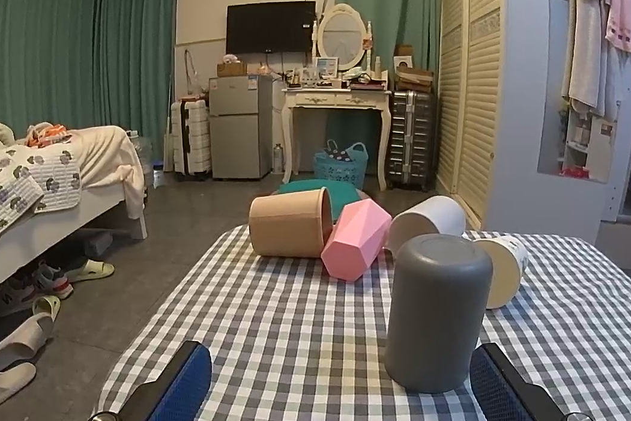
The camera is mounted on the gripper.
### Where along the depth axis is the pink cup @ (356, 241), counting from the camera, in centimeters? Roughly is fine. Write numbers in words.
thirty-nine centimetres

### How far away does the checked tablecloth @ (293, 376) sit from the point where this was shot, in centimeters? Roughly is fine. Write numbers in words.
twenty-seven centimetres

### Please identify which of the grey cup @ (437, 312) and the tan cup @ (289, 223) is nearest the camera.
the grey cup

### How wide is the grey cup @ (437, 312), so I know how far to open the claw, in centimeters? Roughly is fine. Write numbers in words.
six centimetres

